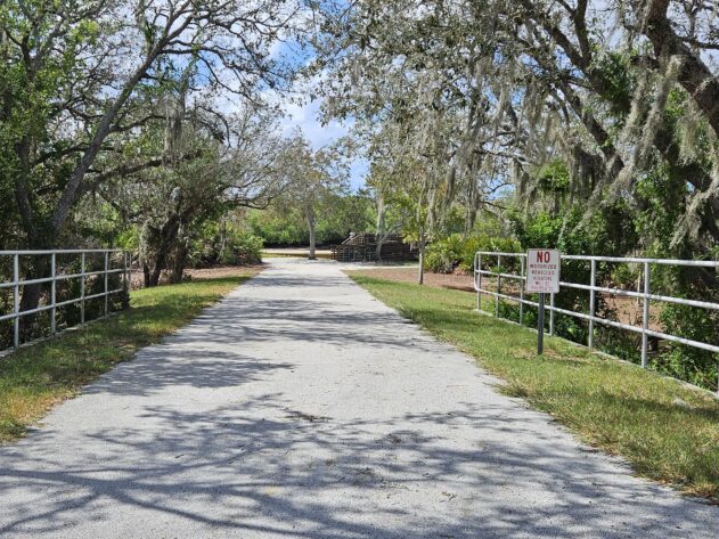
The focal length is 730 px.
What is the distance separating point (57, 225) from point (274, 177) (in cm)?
1603

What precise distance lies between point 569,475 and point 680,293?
574 cm

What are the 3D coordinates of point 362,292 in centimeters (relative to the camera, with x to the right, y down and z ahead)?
(10, 68, 2209)

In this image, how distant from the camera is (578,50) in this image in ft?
33.4

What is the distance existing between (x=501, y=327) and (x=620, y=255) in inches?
89.3

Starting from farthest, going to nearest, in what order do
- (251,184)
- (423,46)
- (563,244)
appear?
(251,184) → (563,244) → (423,46)

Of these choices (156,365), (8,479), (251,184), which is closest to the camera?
(8,479)

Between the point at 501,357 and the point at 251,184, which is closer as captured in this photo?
the point at 501,357

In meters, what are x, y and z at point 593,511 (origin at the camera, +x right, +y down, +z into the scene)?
(1.23, 1.27, 3.89)

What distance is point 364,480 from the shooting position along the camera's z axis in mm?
4304

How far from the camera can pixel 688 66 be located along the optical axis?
294 inches

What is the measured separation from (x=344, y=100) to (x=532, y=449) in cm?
927

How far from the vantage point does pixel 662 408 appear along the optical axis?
6237mm

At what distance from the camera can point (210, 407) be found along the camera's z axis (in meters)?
6.15

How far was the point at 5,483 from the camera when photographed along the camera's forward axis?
413 centimetres

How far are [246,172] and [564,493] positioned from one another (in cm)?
2442

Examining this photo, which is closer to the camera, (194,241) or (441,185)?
(441,185)

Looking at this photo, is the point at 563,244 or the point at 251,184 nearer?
the point at 563,244

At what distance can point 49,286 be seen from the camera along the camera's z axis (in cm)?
1334

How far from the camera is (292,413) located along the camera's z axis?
19.7ft

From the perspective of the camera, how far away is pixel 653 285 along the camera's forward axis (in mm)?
9977

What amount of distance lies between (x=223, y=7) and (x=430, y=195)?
5.82 metres

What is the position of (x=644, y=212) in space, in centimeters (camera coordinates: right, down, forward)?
(421, -84, 1098)
